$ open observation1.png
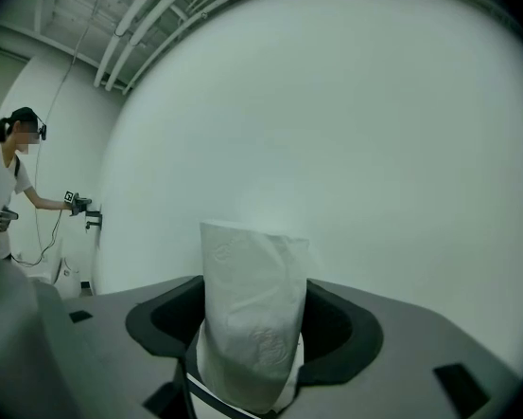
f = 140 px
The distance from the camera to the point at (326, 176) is 147 mm.
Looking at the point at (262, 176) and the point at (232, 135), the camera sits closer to the point at (262, 176).
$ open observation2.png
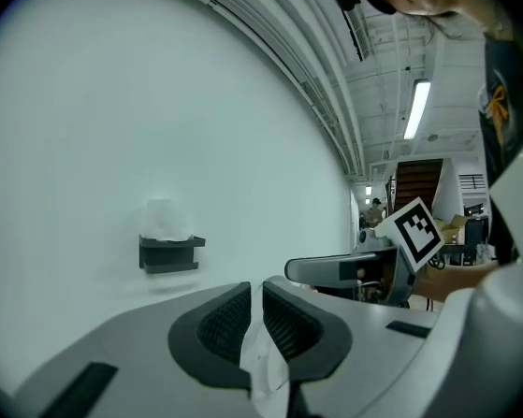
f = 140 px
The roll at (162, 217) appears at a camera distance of 304 mm.
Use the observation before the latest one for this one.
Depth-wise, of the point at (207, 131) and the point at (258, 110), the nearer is the point at (258, 110).
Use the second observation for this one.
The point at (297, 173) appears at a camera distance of 1088 mm.
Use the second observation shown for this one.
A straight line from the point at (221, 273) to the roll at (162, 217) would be 327 mm long.
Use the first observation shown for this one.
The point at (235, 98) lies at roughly 218 mm from the camera.
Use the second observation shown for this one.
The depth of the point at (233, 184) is 593 mm.
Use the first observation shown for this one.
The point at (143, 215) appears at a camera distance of 288 mm.
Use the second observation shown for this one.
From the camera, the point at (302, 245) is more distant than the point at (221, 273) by 591 mm.
